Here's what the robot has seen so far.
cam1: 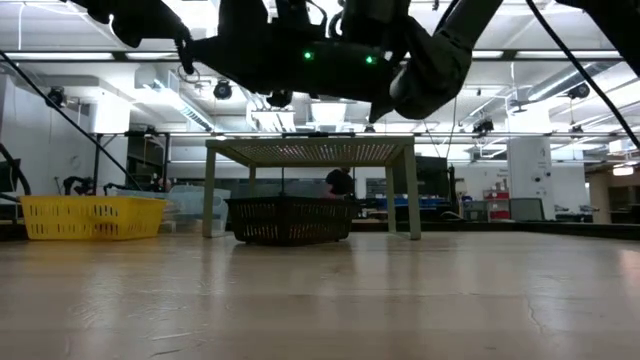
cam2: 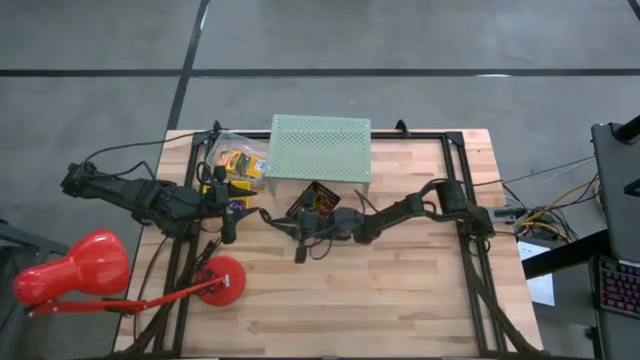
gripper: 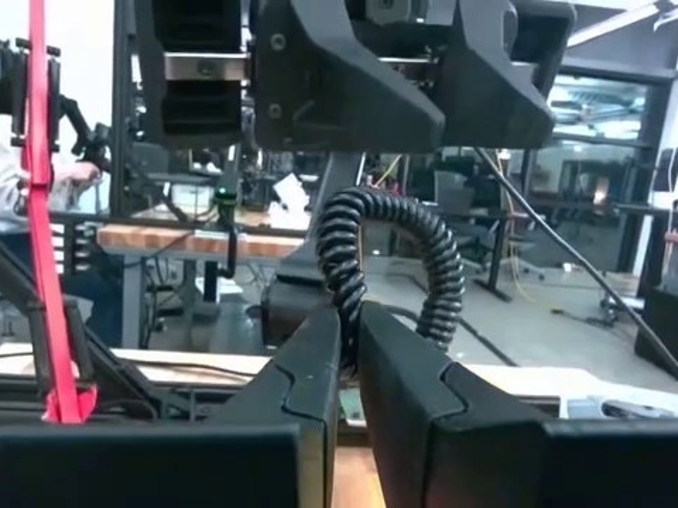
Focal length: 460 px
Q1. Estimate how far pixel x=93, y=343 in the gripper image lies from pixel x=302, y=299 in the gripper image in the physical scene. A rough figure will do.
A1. 17 cm

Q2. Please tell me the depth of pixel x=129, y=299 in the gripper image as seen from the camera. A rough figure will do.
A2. 140 cm

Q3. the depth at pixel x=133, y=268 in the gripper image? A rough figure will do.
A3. 140 cm

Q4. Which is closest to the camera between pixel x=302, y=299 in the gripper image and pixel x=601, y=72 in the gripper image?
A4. pixel x=302, y=299 in the gripper image

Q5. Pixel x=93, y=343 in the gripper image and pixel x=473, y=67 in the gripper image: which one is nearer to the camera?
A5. pixel x=473, y=67 in the gripper image

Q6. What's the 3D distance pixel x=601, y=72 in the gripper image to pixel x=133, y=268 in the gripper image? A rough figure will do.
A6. 522 cm

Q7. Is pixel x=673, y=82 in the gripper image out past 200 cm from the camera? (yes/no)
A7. yes

